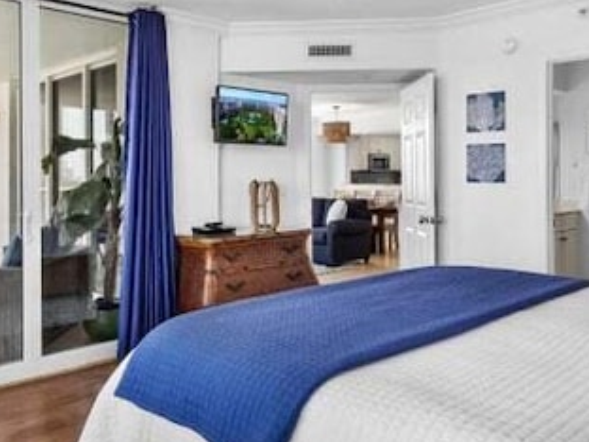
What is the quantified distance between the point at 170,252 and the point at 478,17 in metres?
2.72

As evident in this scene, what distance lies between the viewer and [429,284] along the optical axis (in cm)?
262

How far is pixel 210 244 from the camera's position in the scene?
13.1 feet

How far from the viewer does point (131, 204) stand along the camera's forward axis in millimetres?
3880

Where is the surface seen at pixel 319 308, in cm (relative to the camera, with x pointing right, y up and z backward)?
(8, -29, -214)

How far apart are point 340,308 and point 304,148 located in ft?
10.2

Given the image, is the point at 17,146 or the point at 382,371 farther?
the point at 17,146

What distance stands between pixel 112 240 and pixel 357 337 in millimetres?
2683

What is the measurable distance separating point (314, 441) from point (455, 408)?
1.03 feet

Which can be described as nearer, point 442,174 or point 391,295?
point 391,295

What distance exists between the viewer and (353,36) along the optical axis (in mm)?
4643

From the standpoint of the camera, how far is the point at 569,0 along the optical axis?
4029mm

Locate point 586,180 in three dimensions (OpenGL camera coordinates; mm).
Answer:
(2643, 388, -5920)

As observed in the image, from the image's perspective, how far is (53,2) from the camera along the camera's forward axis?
12.0ft

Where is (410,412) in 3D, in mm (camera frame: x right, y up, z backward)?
(240, -403, -1372)

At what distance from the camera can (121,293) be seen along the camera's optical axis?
3923 millimetres

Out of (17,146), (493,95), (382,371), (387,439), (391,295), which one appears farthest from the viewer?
(493,95)

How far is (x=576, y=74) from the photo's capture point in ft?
19.3

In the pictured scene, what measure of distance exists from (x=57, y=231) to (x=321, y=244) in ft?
14.8

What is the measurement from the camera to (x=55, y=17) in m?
3.74

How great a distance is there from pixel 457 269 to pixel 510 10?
2.21 metres

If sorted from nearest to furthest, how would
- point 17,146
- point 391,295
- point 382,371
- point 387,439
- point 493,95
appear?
point 387,439 < point 382,371 < point 391,295 < point 17,146 < point 493,95

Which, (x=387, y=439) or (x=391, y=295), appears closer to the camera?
(x=387, y=439)
